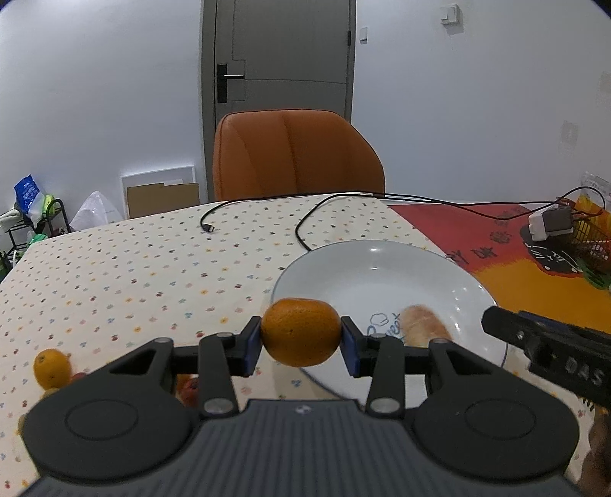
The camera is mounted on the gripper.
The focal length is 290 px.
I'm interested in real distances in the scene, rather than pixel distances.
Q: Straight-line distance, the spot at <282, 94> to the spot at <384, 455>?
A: 171.6 cm
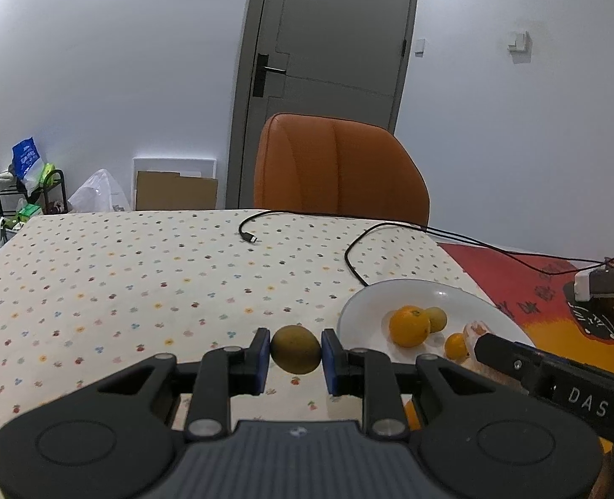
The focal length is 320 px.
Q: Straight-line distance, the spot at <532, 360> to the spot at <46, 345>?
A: 35.3 cm
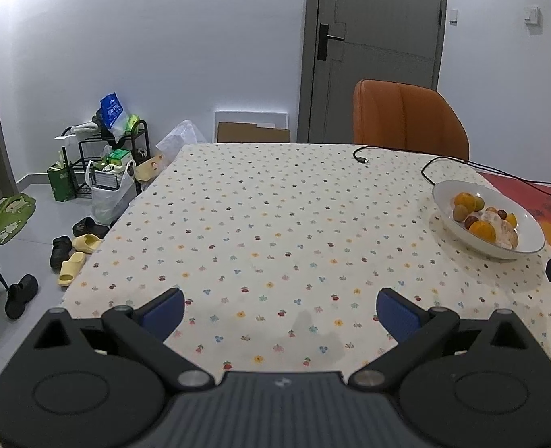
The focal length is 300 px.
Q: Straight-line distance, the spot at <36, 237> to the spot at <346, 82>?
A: 223.6 cm
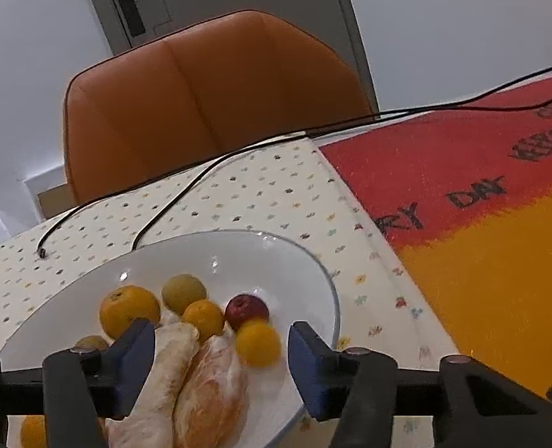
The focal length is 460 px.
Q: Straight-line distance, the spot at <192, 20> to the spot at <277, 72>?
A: 101.1 cm
